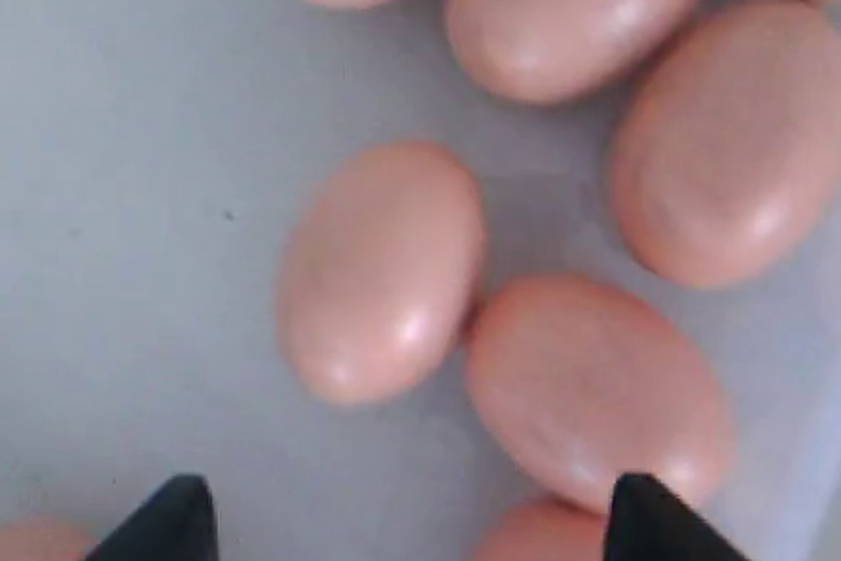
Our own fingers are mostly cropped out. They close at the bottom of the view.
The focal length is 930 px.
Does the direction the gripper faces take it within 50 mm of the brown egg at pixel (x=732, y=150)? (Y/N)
N
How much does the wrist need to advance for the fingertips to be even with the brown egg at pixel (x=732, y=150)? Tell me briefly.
About 69 mm along the axis.
